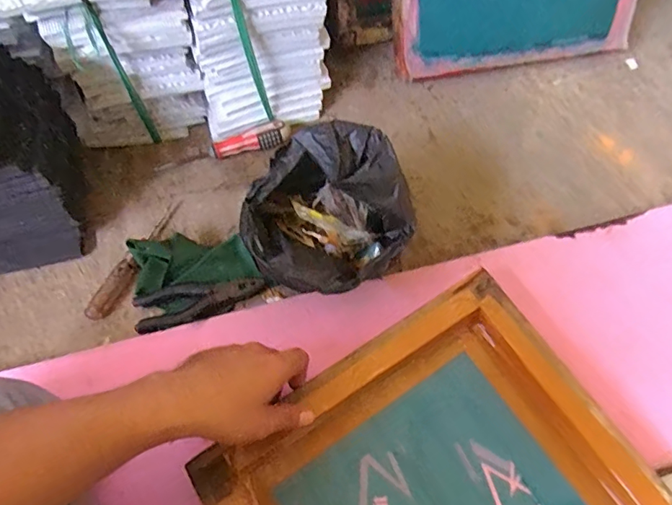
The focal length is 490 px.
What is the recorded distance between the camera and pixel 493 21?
68.6 cm

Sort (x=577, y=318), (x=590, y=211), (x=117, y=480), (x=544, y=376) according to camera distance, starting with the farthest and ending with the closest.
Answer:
(x=590, y=211) > (x=577, y=318) > (x=544, y=376) > (x=117, y=480)

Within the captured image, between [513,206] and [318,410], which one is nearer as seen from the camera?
[318,410]

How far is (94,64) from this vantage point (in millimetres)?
539

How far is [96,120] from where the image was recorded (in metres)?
0.618

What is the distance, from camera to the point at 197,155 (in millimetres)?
647

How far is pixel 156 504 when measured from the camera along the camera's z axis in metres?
0.468

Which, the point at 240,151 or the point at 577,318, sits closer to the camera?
the point at 577,318

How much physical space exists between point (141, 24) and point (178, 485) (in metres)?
0.472

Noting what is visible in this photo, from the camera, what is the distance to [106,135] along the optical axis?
64.1 cm

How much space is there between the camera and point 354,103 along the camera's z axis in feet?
2.294

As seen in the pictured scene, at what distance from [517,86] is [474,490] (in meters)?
0.550

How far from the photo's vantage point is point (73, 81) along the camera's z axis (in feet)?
1.819

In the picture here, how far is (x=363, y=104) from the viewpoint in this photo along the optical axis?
702 millimetres

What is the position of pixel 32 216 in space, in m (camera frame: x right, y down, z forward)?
(-0.339, -0.040, 0.548)

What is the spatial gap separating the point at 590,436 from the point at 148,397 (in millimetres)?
417

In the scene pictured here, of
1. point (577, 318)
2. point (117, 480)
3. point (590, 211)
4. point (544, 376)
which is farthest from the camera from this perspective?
point (590, 211)

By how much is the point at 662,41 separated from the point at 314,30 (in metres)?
0.585

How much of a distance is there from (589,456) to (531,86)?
50.4 cm

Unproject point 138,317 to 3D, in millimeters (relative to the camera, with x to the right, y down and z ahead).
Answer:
(-225, 74, 560)

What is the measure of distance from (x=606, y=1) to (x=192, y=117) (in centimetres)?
59.7

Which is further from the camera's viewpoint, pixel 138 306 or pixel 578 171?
pixel 578 171

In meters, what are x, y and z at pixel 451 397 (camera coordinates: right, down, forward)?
(0.123, 0.154, 0.521)
